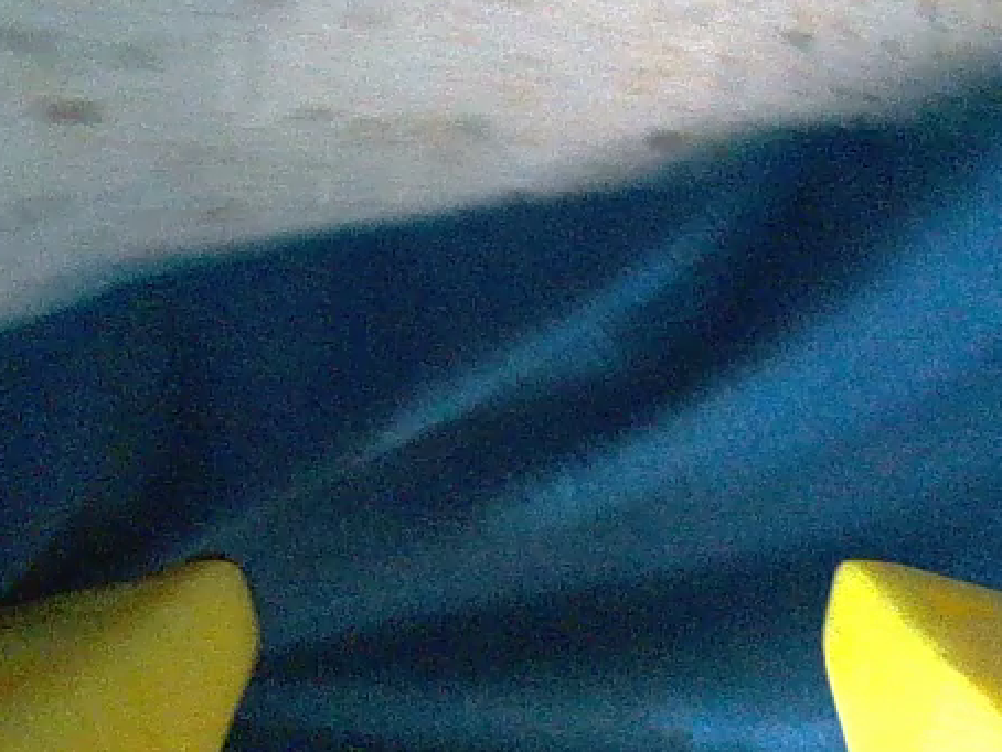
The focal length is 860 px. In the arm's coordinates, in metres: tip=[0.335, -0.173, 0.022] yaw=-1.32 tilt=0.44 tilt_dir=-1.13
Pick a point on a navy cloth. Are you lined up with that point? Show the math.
Navy cloth: at (539, 466)
Going straight down, the gripper lands at: (477, 522)
Gap right in the image ≈ 0.009 m
Gap up in the image ≈ 0.006 m
Image right, in the arm's axes = (cos(yaw), sin(yaw)) = (cos(-1.32), sin(-1.32)) = (0.248, -0.969)
Image up, in the arm's axes = (-sin(yaw), cos(yaw)) = (0.969, 0.248)
Move = gap right × image right + gap up × image up = 0.009 × (0.248, -0.969) + 0.006 × (0.969, 0.248) = (0.008, -0.007) m
New position = tip + move = (0.335, -0.173) + (0.008, -0.007) = (0.343, -0.180) m
Distance to move = √(0.008² + (-0.007)²) = 0.011 m
Lined up (within 0.02 m)? 0.011 < 0.02, so yes
